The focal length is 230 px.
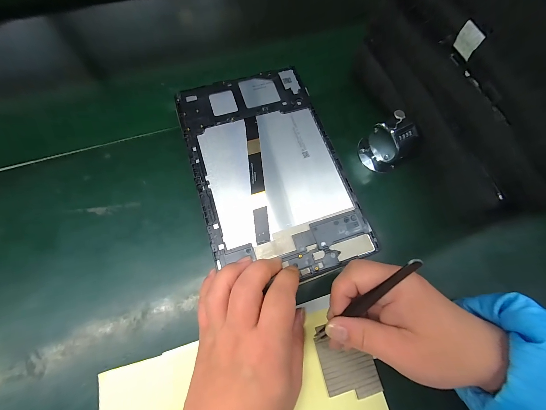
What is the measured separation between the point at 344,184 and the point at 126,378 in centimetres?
27.9

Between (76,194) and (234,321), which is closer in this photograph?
(234,321)

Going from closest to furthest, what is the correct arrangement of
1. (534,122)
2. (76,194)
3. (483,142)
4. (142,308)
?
(534,122) < (483,142) < (142,308) < (76,194)

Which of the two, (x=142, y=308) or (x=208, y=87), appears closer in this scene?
(x=142, y=308)

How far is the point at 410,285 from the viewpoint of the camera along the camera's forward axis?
0.164 m

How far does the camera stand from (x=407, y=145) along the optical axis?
0.248 metres

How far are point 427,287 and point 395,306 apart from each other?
2.6 centimetres

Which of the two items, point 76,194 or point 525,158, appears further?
point 76,194

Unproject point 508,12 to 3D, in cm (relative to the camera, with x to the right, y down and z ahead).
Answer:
(15.6, -12.7, 15.5)

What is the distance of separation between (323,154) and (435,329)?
178mm

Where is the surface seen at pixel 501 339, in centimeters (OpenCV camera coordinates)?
(15.9, 9.3, 16.2)

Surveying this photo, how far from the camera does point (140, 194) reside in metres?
0.259

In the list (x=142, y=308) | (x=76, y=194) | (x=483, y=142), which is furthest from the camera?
(x=76, y=194)

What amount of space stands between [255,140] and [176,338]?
0.209 metres

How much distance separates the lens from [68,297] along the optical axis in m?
0.221

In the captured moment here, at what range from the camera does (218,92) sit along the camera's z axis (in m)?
0.275

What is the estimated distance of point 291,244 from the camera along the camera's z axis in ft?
0.727

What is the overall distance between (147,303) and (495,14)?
14.12 inches

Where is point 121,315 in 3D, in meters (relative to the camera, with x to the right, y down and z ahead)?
(-0.141, 0.102, 0.217)

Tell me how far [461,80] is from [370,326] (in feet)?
0.697

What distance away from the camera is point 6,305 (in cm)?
21.3

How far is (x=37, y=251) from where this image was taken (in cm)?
23.7

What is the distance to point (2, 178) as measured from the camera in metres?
0.255
